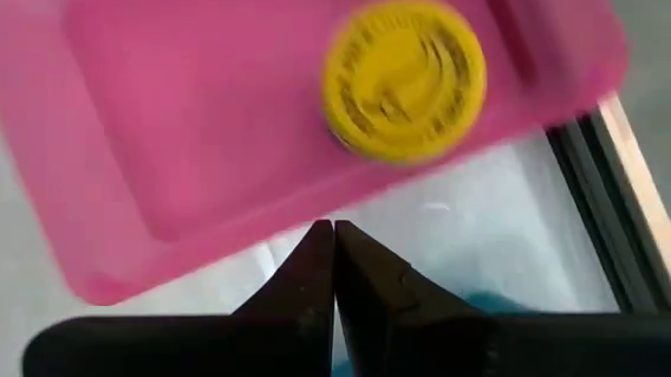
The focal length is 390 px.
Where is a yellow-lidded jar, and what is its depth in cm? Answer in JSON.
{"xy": [404, 69], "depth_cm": 10.5}
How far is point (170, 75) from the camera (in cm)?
22.0
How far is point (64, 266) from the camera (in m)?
0.178
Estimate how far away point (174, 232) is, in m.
0.224
